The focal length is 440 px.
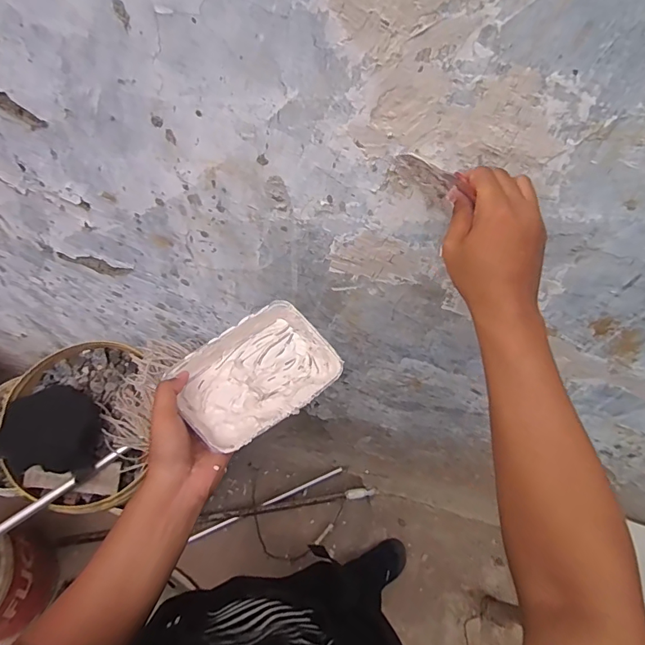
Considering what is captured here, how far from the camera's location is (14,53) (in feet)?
1.511

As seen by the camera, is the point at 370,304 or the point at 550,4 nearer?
the point at 550,4

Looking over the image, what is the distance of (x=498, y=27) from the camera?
0.326 m

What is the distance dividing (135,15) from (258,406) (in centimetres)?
38.8

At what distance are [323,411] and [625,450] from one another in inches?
24.27

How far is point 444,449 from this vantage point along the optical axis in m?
1.110

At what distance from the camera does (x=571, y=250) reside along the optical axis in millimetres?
479

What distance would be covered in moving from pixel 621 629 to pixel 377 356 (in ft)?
1.739

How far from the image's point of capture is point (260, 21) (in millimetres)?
368

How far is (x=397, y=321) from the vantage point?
0.676 metres

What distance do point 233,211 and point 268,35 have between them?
227 millimetres

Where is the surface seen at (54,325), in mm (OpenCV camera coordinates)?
(-663, 8, 1087)

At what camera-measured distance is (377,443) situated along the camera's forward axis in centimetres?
117.1

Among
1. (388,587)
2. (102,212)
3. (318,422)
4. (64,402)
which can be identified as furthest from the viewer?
(388,587)

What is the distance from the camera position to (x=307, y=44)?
14.63 inches

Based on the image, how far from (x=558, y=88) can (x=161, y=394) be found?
440 millimetres

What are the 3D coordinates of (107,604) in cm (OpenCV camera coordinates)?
(-18.7, 24.6, 38.3)

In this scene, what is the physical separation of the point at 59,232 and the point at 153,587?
0.585 metres

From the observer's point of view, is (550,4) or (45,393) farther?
(45,393)

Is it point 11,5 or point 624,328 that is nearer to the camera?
point 11,5

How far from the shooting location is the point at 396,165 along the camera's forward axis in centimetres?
44.6

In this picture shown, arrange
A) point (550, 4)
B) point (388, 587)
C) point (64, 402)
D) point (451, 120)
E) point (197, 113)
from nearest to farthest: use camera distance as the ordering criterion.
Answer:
point (550, 4) → point (451, 120) → point (197, 113) → point (64, 402) → point (388, 587)

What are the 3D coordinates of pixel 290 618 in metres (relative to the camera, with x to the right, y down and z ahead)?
(-0.031, 0.286, 0.424)
